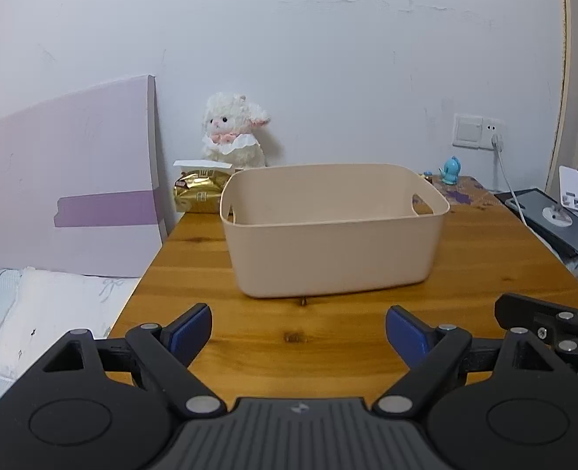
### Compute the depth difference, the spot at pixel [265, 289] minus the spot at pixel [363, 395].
roughly 11.3 cm

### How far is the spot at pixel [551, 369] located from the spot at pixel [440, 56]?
roughly 84.5 cm

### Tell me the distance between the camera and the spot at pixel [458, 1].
roughly 59.1 cm

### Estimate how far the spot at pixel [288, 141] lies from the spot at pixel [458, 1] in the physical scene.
roughly 60.0 cm

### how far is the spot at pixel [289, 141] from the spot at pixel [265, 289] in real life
roughly 50.6 cm

